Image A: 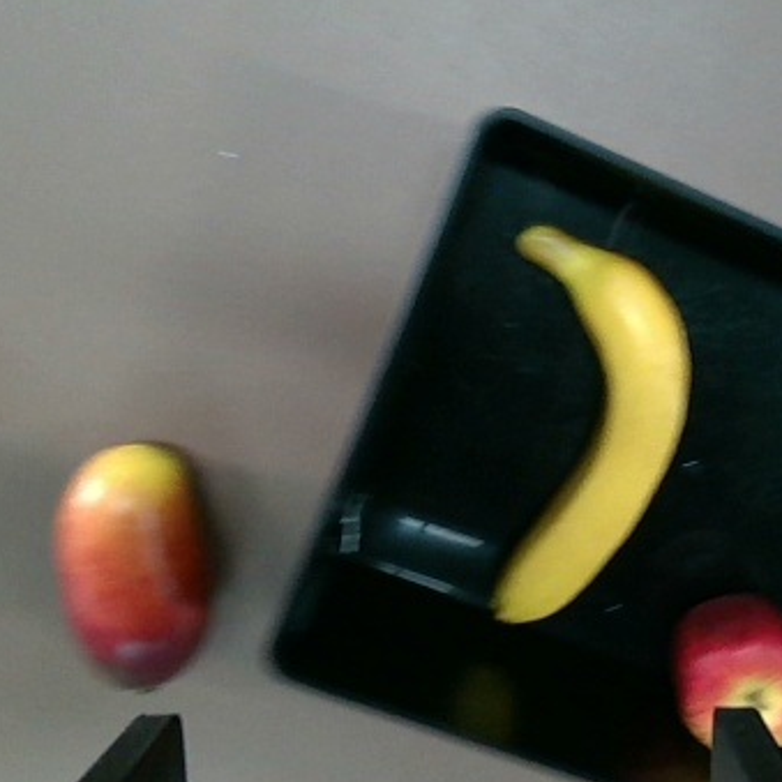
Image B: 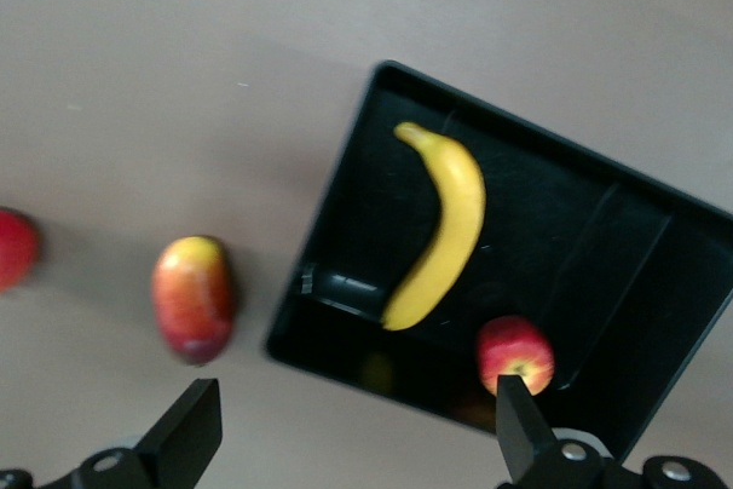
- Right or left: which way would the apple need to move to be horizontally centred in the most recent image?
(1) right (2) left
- (2)
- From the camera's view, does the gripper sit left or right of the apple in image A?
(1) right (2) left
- (2)
